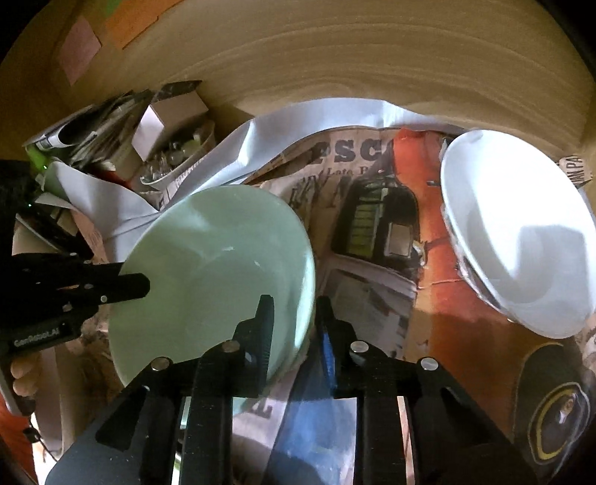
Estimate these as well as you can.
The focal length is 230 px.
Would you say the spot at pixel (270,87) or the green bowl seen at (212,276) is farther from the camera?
The spot at pixel (270,87)

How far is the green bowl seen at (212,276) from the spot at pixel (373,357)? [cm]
12.9 centimeters

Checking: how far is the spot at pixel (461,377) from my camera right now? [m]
0.088 meters

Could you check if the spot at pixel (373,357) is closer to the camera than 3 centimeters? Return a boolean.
False

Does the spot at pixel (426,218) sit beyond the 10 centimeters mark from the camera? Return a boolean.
True

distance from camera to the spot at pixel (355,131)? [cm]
20.6 centimeters

